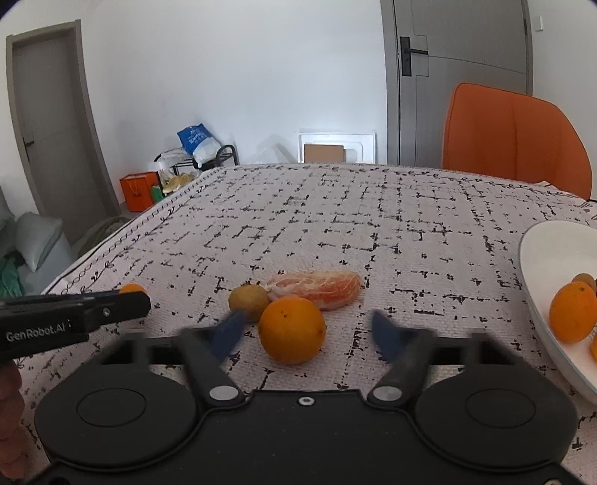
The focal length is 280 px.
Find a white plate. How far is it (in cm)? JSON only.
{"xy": [544, 248], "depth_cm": 16.6}
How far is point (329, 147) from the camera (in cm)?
155.9
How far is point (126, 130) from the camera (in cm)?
190.2
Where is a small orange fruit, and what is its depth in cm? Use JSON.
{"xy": [291, 327], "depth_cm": 14.1}
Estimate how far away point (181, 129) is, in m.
1.80
